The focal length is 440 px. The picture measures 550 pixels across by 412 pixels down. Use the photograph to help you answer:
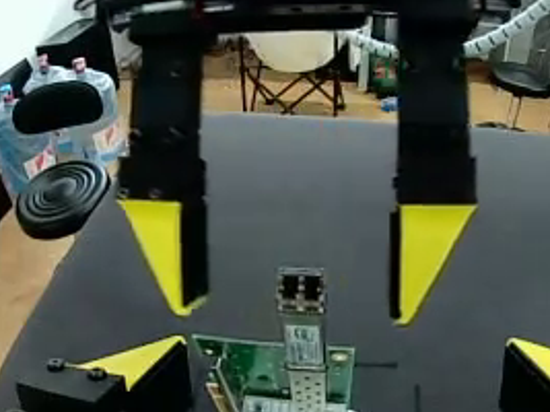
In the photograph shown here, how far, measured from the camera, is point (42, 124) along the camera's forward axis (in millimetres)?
1229

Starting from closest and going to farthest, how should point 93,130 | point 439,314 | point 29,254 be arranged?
1. point 439,314
2. point 29,254
3. point 93,130

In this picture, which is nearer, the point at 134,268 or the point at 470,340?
the point at 470,340

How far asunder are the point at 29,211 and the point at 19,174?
2.553 ft

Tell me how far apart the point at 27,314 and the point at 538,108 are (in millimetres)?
2725

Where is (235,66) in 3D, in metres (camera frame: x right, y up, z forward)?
(-0.274, 0.905, 2.745)

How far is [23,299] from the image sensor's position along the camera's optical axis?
1.343 metres

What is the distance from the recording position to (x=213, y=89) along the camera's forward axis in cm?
251.5

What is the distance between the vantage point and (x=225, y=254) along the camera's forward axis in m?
0.412

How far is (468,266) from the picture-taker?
37.4 centimetres

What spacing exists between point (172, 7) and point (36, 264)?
164.8cm

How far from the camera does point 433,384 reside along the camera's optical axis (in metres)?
0.290

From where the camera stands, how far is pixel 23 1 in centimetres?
191.4

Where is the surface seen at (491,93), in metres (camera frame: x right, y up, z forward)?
(1.306, 0.688, 2.345)

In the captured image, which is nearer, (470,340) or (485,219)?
(470,340)

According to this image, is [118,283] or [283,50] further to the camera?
[283,50]

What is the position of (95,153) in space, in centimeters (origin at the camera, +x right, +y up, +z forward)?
(-80.5, 22.2, 180.9)

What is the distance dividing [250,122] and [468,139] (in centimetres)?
50.5

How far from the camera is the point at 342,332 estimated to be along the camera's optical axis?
13.25 inches

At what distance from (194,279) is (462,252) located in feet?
1.062

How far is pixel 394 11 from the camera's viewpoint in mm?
113

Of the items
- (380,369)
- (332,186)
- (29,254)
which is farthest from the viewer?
(29,254)

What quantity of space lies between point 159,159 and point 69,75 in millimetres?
1919
